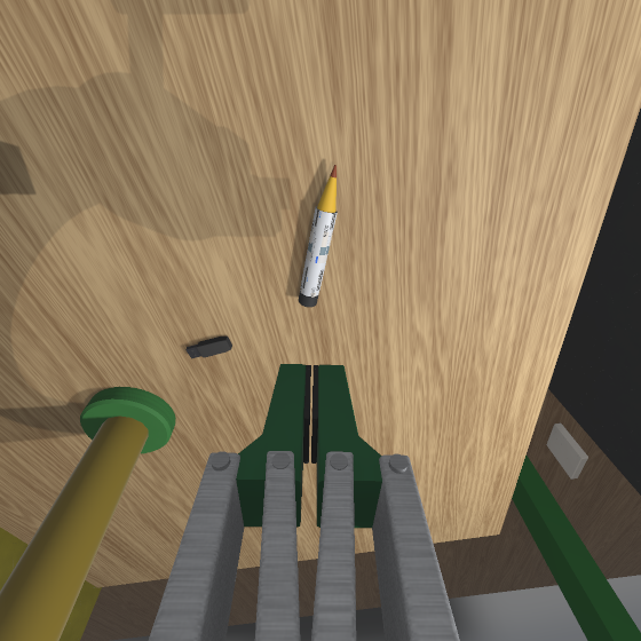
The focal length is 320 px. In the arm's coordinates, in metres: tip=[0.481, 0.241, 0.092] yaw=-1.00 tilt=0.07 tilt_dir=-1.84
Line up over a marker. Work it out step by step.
Marker: at (319, 243)
Where the gripper would land: (305, 240)
Error right in the picture ≈ 0.010 m
Error up in the picture ≈ 0.004 m
Picture right, in the arm's axes = (cos(yaw), sin(yaw)) = (cos(-1.00), sin(-1.00)) = (0.540, -0.841)
Picture up, in the arm's axes = (-sin(yaw), cos(yaw)) = (0.841, 0.540)
Move = error right × picture right + error up × picture up = 0.010 × (0.540, -0.841) + 0.004 × (0.841, 0.540) = (0.009, -0.006) m
Goal = tip + move = (0.481, 0.241) + (0.009, -0.006) = (0.490, 0.235) m
Distance to move = √(0.009² + (-0.006)²) = 0.011 m
Lined up before the move (within 0.02 m)? 0.011 < 0.02, so yes
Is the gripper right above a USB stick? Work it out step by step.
USB stick: at (210, 347)
Where the gripper would land: (305, 240)
Error right in the picture ≈ -0.088 m
Error up in the picture ≈ -0.100 m
Picture right, in the arm's axes = (cos(yaw), sin(yaw)) = (cos(-1.00), sin(-1.00)) = (0.540, -0.841)
Picture up, in the arm's axes = (-sin(yaw), cos(yaw)) = (0.841, 0.540)
Move = error right × picture right + error up × picture up = -0.088 × (0.540, -0.841) + (-0.100) × (0.841, 0.540) = (-0.132, 0.020) m
Goal = tip + move = (0.481, 0.241) + (-0.132, 0.020) = (0.349, 0.261) m
Distance to move = √((-0.132)² + 0.020²) = 0.134 m
Lined up (within 0.02 m)? 0.134 ≥ 0.02, so no
